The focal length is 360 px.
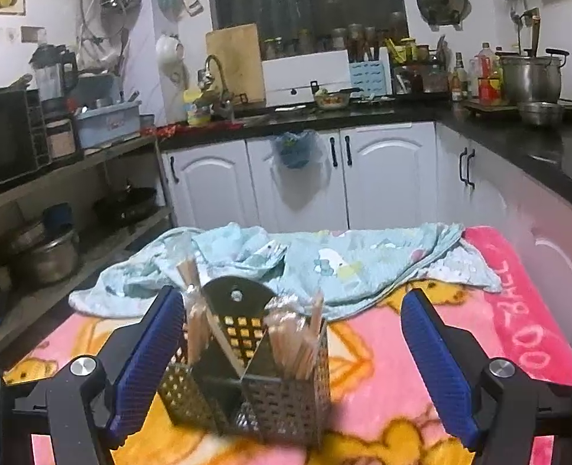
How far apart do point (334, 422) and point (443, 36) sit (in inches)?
77.82

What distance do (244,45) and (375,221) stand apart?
122.6cm

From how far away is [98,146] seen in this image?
1.285m

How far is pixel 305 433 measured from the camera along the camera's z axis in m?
0.311

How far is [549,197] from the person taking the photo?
0.509m

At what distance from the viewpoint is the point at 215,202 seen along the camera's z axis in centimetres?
168.5

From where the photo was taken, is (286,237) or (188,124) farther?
(188,124)

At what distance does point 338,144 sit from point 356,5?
39.07 inches

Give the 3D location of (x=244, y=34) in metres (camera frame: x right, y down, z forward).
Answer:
(-0.243, -1.120, 1.839)

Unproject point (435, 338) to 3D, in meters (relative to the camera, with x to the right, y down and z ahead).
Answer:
(0.042, 0.031, 0.093)

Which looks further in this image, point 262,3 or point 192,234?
point 262,3

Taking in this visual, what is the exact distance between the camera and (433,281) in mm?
547

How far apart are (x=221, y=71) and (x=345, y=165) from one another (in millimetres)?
905

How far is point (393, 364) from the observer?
0.408 metres

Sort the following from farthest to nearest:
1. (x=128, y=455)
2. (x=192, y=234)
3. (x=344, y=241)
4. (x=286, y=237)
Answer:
(x=192, y=234), (x=286, y=237), (x=344, y=241), (x=128, y=455)

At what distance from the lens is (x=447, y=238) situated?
64.3 centimetres

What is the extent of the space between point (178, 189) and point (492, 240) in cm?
142.7

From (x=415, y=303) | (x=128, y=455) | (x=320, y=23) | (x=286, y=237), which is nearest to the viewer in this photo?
(x=415, y=303)

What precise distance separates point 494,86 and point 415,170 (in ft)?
1.836

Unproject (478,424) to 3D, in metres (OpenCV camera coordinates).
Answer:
(0.042, 0.044, 0.064)

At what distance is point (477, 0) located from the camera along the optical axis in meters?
1.498

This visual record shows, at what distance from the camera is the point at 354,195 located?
155.4 cm

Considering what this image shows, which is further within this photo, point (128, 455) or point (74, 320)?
point (74, 320)
